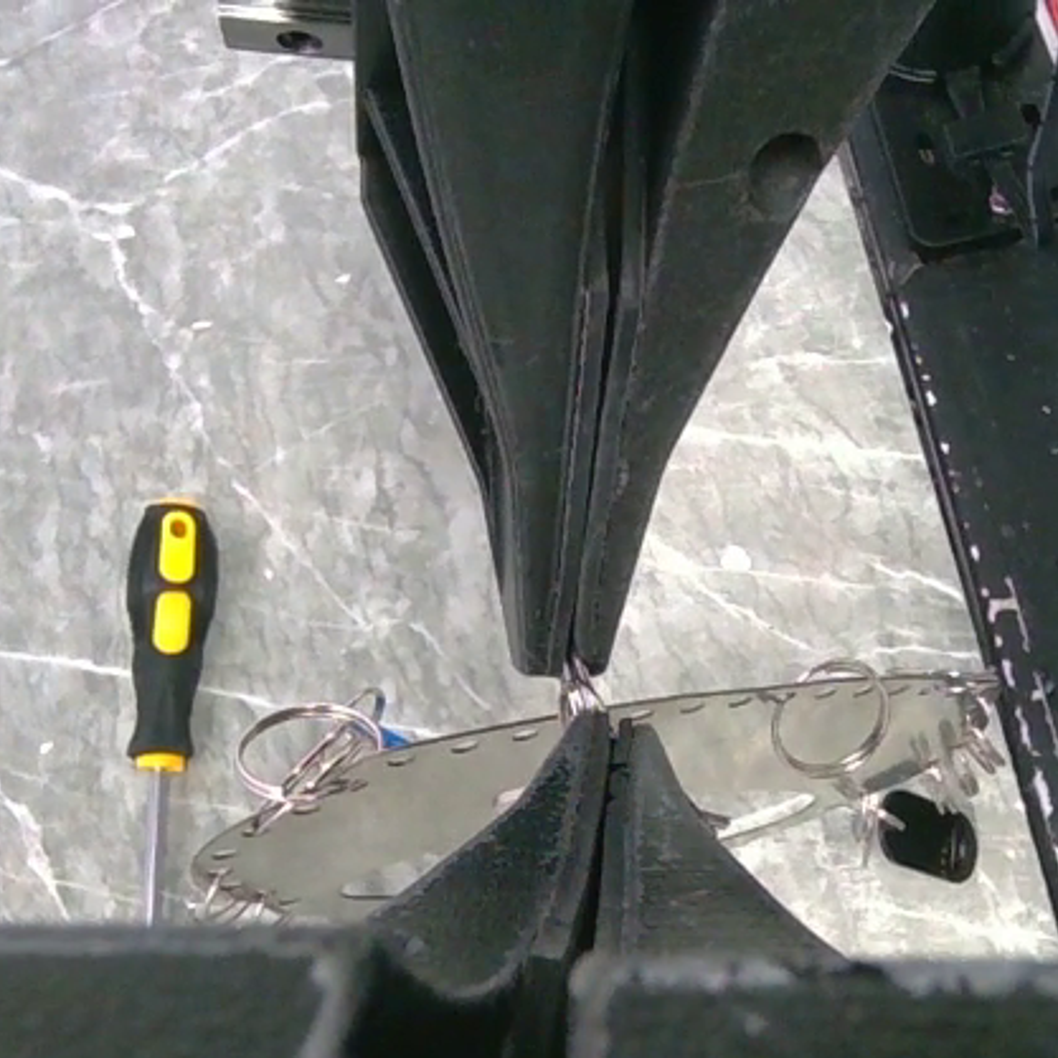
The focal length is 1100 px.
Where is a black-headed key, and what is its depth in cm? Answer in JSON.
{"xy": [929, 838], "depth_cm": 33.9}
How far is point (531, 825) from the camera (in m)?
0.104
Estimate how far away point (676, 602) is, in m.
0.387
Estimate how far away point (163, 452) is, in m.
0.455
